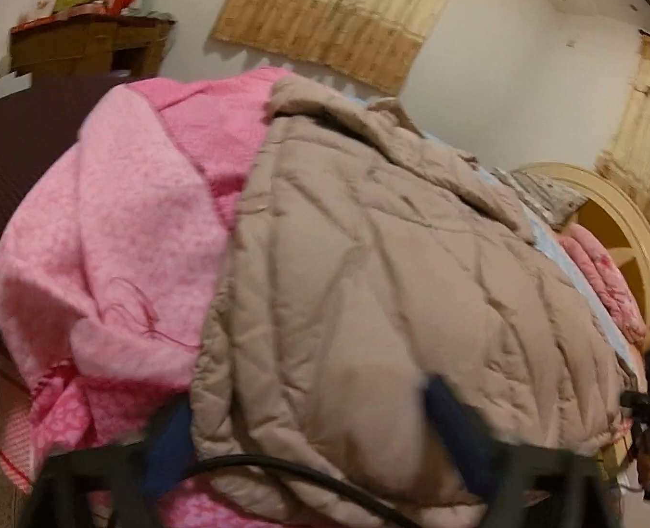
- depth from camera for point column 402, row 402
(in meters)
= 0.092
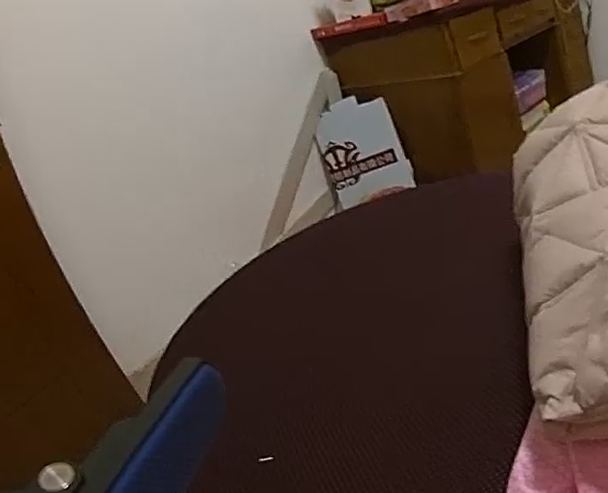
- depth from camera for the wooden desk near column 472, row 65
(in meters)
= 1.607
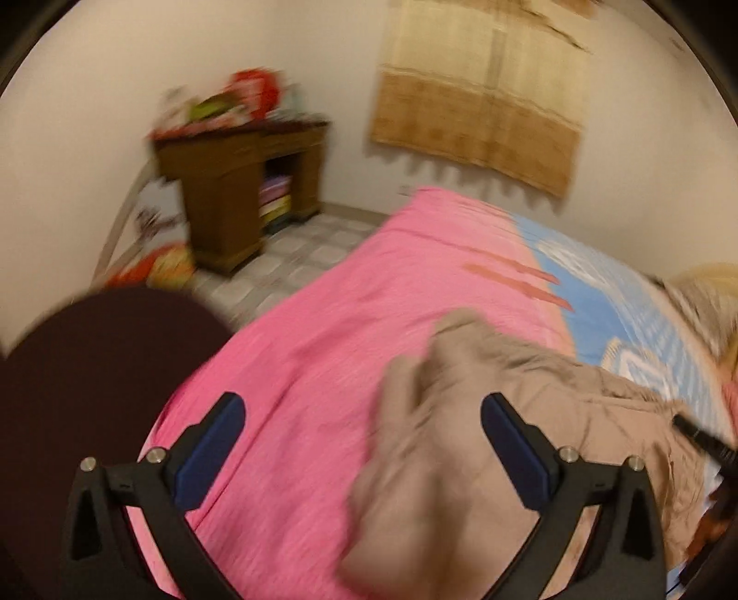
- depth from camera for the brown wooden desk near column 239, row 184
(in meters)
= 1.219
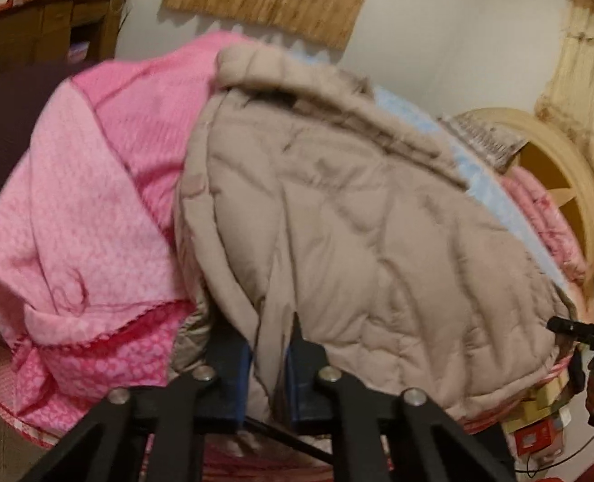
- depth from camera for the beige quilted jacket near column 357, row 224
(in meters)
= 0.197
